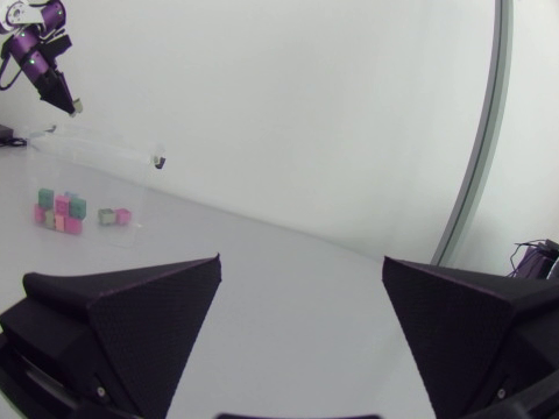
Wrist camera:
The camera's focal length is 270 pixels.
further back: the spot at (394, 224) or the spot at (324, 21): spot at (394, 224)
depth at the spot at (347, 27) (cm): 66
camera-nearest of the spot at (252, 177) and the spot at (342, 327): spot at (342, 327)
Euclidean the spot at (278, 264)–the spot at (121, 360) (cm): 53
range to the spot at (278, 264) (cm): 57
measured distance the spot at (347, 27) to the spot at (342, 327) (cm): 81
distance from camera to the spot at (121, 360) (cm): 5
